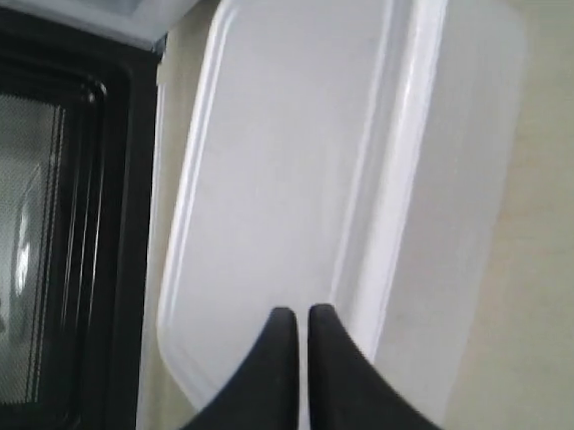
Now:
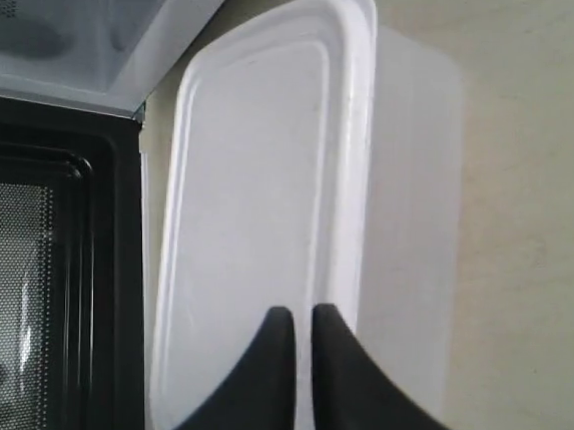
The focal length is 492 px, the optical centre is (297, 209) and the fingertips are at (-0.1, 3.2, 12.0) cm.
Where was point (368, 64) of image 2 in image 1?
out of view
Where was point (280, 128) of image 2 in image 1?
[328, 63]
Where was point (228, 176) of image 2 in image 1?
[262, 111]
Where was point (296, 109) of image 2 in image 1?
[348, 43]
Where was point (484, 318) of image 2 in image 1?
[519, 279]
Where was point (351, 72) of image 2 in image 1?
[418, 8]
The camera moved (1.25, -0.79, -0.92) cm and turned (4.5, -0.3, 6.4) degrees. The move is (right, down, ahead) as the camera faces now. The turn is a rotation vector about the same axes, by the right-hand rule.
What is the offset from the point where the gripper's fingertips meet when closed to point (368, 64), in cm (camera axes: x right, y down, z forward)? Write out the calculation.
In image 1: out of view, so can't triangulate
Estimated depth ≈ 14.6 cm
Right of the camera = (x - centre x) × depth / focal length = (368 - 297) × 14.6 / 492 = 2.1 cm
Down from the camera = (y - centre y) × depth / focal length = (64 - 209) × 14.6 / 492 = -4.3 cm
From the fingertips = (right, down, depth) - fingertips = (2.1, -4.3, 14.6) - (-0.1, 3.2, 12.0) = (2.2, -7.5, 2.6) cm
Would closing now pinch that exact spot? no
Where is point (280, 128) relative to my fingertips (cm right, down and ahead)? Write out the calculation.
In image 1: (328, 63)
Lens distortion: small
Corrected for the turn = (328, 63) rotated by (-4.5, 0.3, -6.4) degrees = (316, 101)
Shift in x = 316 - 280 = 36 px
Pixels from centre = 316 - 297 = 19 px
Depth = (focal length × move right - pixels from centre × move ahead) / shift = (492 × 1.25 - 19 × (-0.92)) / 36 = (615 - (-17.48)) / 36 = 632.48 / 36 = 17.6 cm
Right of the camera = (x - centre x) × depth / focal length = (280 - 297) × 17.6 / 492 = -0.6 cm
Down from the camera = (y - centre y) × depth / focal length = (128 - 209) × 17.6 / 492 = -2.9 cm
From the fingertips = (right, down, depth) - fingertips = (-0.6, -2.9, 17.6) - (-0.1, 3.2, 12.0) = (-0.5, -6.1, 5.6) cm
Would closing now pinch that exact spot? no
